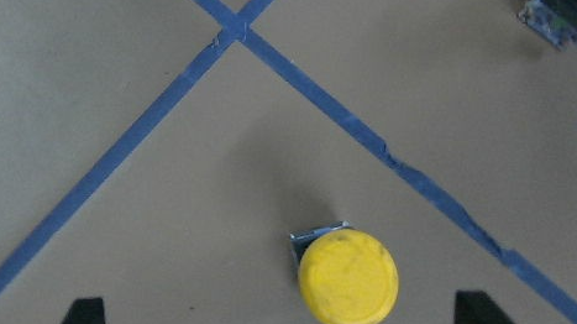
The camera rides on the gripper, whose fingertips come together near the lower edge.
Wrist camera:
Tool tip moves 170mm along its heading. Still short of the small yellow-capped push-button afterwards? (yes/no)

no

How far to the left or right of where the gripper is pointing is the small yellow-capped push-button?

right 37mm

